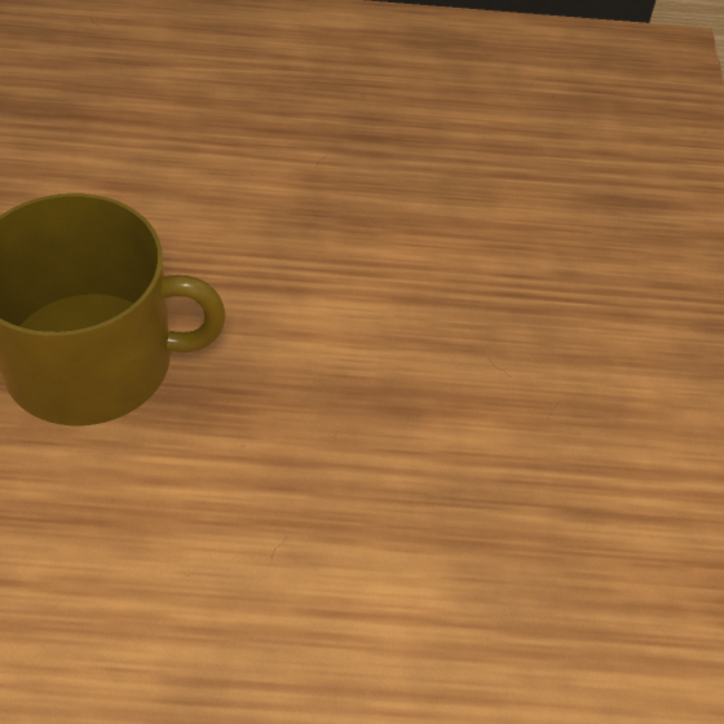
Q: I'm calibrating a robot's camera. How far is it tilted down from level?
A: 52°
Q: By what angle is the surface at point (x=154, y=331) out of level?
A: 88°
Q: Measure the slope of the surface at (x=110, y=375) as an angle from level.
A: 88°
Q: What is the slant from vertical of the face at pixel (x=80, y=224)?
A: 2°
